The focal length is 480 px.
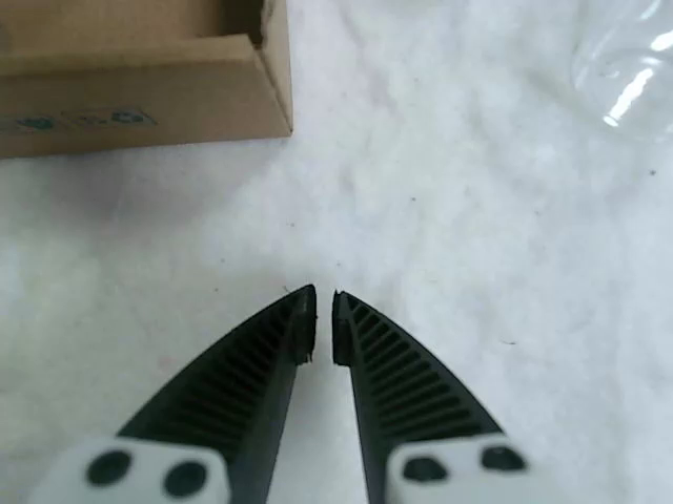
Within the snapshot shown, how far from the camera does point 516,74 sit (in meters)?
0.162

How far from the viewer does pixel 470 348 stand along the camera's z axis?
0.490ft

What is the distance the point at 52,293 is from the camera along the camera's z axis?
161mm

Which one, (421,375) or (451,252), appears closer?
(421,375)

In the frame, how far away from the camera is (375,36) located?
6.52 inches

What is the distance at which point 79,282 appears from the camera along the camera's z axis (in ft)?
0.527

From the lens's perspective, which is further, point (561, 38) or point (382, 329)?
point (561, 38)

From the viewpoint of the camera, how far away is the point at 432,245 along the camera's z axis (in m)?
0.155

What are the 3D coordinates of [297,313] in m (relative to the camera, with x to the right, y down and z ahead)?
(-0.008, 0.017, 0.121)

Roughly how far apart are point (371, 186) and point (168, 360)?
0.287ft

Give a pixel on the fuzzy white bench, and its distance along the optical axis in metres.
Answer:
(473, 210), 0.156 metres

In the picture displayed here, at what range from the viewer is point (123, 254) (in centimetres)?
16.1

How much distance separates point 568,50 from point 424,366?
0.125 meters

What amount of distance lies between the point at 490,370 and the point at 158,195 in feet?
0.400

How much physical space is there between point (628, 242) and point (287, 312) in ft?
0.359

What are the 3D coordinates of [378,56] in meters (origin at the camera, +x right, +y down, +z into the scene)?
(0.016, -0.065, 0.165)

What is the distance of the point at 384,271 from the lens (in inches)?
6.09
